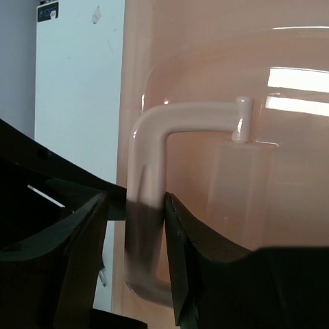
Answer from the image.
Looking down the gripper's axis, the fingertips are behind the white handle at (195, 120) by 2.0 centimetres.
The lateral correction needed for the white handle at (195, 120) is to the right.
